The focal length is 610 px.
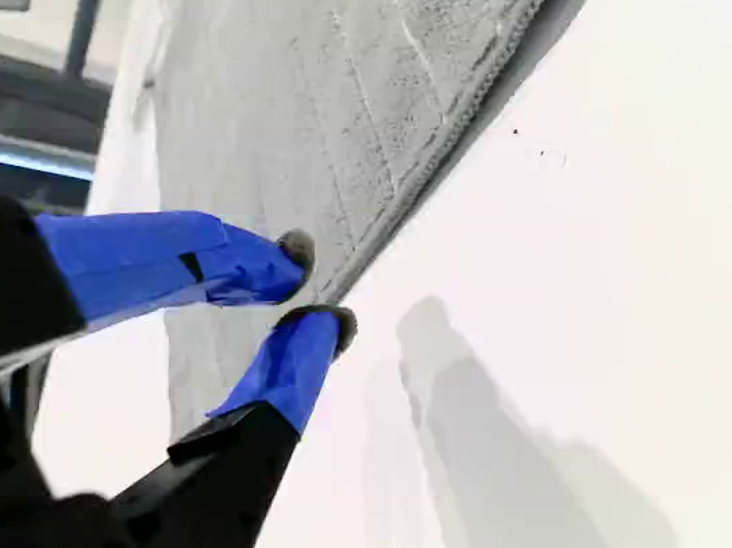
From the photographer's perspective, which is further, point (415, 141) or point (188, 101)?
point (188, 101)

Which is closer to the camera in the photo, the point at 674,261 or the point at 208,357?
the point at 674,261

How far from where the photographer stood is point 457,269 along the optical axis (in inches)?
6.06

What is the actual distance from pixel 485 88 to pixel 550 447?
85 millimetres

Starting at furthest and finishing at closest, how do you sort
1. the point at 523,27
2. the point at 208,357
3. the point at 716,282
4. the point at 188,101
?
the point at 188,101 > the point at 208,357 > the point at 523,27 > the point at 716,282

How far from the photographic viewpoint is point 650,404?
110 mm

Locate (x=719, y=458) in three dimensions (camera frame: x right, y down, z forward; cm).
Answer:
(5.7, 3.0, 9.8)

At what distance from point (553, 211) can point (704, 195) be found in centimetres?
3.2

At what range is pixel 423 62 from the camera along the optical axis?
0.169 meters

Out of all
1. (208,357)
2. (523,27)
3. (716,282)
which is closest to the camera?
(716,282)

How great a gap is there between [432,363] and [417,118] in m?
0.068

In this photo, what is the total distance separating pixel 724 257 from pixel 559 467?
0.169 feet

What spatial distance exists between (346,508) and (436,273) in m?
0.072

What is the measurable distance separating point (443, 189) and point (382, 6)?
7.0 cm

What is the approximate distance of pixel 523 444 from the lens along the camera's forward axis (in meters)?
0.131

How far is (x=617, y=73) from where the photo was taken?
12.5cm

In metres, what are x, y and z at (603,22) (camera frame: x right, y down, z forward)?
(0.051, -0.055, 0.130)

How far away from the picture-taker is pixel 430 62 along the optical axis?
167 mm

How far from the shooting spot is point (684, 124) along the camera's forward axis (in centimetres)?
11.1

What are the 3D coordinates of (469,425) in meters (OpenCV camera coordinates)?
(0.024, 0.035, 0.143)

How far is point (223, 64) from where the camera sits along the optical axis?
1.119 ft

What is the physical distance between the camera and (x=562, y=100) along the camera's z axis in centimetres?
13.6

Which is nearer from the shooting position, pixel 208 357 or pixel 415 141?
pixel 415 141
